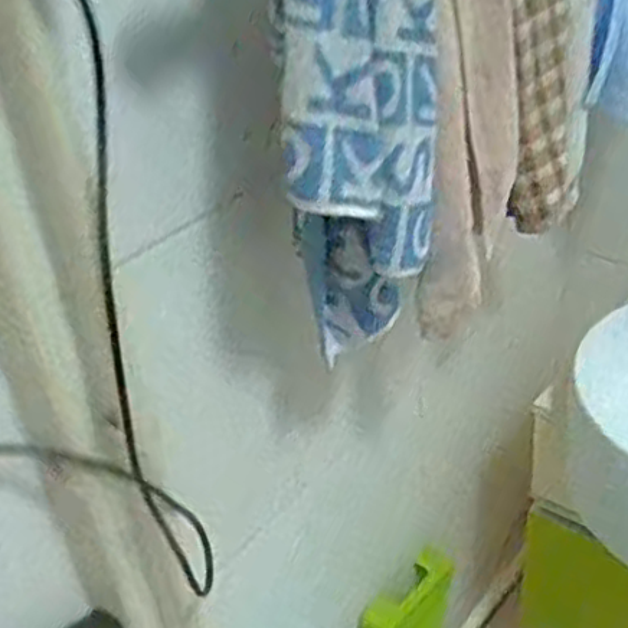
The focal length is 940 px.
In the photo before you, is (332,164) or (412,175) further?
(412,175)

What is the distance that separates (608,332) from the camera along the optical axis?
4.044 ft

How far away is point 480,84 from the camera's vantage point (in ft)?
2.663

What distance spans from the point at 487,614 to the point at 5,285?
108.8 centimetres

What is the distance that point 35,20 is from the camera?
0.584m

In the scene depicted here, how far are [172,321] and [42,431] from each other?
1.686 feet

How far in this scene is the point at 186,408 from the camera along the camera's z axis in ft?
4.217

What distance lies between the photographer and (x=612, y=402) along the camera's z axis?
126.4 cm

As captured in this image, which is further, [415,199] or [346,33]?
[415,199]

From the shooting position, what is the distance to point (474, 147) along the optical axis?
846 mm

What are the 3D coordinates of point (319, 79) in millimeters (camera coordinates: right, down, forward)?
(5, -159, 651)

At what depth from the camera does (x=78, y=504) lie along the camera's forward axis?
2.660ft

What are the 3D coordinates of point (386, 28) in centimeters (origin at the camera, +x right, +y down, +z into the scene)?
(5.3, -20.3, 67.9)

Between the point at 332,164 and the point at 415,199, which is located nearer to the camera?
the point at 332,164

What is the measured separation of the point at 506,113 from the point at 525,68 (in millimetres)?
42

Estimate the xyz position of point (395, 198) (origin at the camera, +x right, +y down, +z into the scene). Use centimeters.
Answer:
(6.5, -9.1, 74.2)

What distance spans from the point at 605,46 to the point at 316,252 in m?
0.403

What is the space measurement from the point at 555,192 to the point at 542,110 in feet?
0.292

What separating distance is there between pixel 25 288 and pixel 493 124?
0.428 m

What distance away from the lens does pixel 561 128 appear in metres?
0.891

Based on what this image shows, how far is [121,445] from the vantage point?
77.1cm
